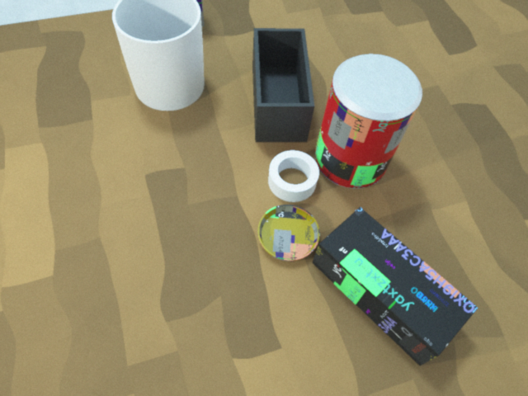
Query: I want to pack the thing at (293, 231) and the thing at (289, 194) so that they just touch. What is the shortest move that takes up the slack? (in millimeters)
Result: approximately 9 millimeters
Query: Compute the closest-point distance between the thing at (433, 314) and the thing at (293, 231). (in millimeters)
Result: approximately 6 millimeters
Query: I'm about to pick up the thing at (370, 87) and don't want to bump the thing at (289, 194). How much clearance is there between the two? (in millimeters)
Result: approximately 6 millimeters
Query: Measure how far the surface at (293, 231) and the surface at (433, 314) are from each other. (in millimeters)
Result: approximately 139 millimeters
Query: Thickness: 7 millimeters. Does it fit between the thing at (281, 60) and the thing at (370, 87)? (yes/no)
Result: yes
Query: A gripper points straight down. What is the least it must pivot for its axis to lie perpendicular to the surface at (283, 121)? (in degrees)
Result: approximately 90 deg
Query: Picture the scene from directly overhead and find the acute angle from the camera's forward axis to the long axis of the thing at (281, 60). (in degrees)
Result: approximately 7 deg
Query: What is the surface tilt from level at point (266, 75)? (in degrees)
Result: approximately 0 deg
